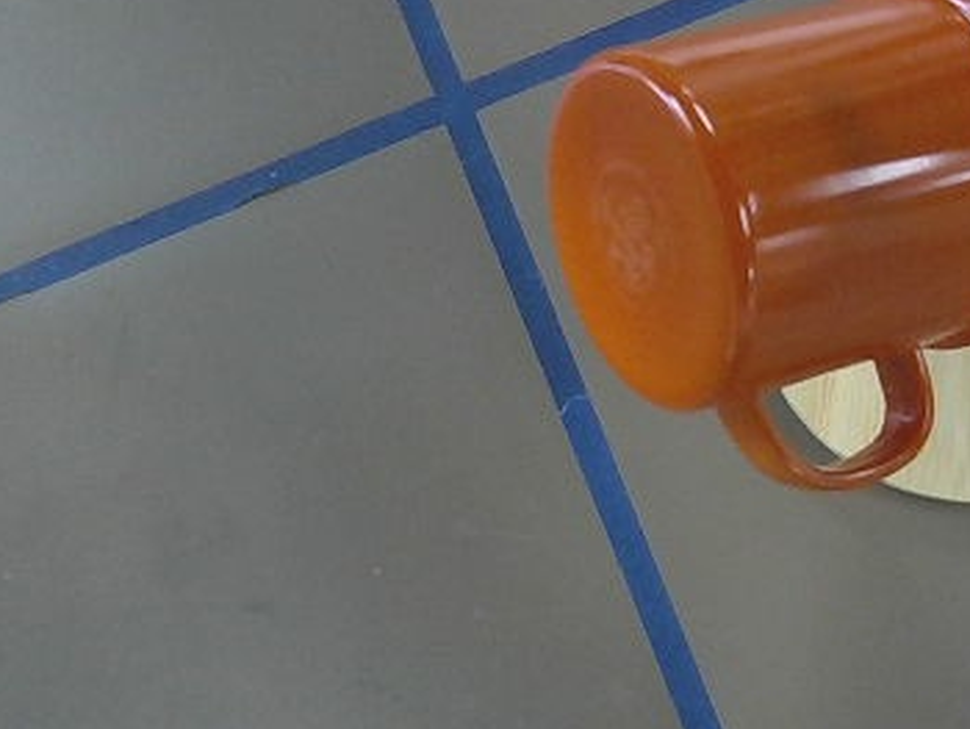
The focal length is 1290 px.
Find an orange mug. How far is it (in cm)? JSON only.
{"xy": [807, 192], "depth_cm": 21.2}
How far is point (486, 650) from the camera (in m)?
0.373
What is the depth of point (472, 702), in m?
0.370
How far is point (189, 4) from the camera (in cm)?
41.8
